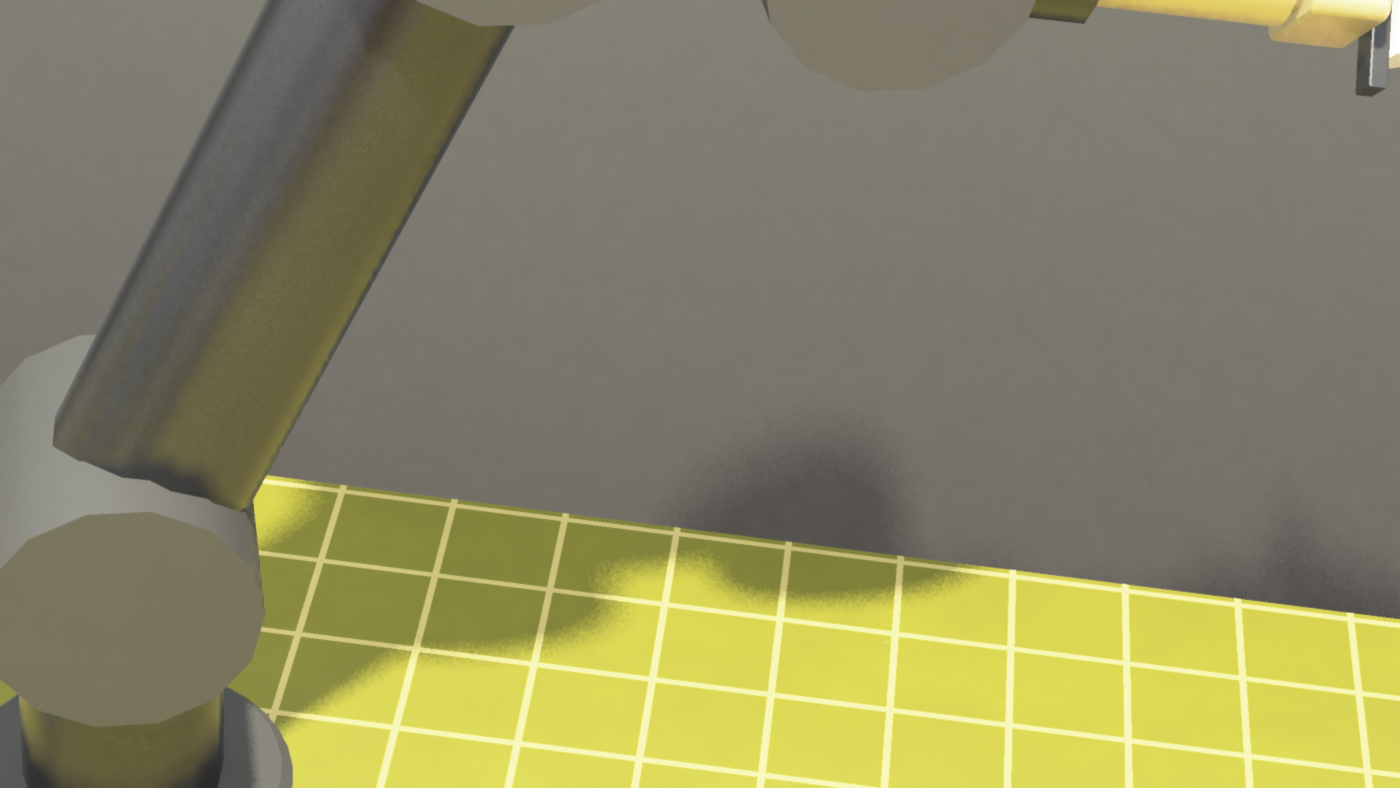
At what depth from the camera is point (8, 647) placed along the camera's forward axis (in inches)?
39.76

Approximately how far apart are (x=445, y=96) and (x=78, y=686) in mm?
233

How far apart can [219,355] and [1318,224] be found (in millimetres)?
599

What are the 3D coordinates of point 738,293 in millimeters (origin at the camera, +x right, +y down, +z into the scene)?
(17, -45, 1454)

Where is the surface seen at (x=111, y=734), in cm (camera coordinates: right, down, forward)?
(-19.3, 11.2, 105.7)

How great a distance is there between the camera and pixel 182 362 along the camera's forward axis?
0.980 metres

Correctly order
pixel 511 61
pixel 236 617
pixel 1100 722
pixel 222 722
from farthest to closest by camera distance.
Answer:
pixel 511 61 > pixel 1100 722 > pixel 222 722 > pixel 236 617

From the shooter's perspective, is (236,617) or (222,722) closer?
(236,617)

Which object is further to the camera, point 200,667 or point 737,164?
point 737,164

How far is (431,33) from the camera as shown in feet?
3.030

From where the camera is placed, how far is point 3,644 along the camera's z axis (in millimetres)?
1009

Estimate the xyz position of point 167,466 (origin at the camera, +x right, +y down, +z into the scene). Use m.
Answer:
(-0.165, 0.022, 0.998)

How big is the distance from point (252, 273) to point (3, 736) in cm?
24.4

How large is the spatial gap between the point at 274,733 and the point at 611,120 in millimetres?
381

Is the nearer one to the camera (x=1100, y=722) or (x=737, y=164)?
(x=1100, y=722)

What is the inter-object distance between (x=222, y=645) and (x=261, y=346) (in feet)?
0.352

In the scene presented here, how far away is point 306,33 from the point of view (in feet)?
3.052

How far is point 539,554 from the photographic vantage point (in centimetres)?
128.1

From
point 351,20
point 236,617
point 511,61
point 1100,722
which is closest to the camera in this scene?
point 351,20

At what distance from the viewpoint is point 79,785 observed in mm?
1073

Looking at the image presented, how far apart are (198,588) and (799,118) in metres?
0.474

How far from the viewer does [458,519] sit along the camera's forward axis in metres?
1.295

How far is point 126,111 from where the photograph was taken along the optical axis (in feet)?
4.690
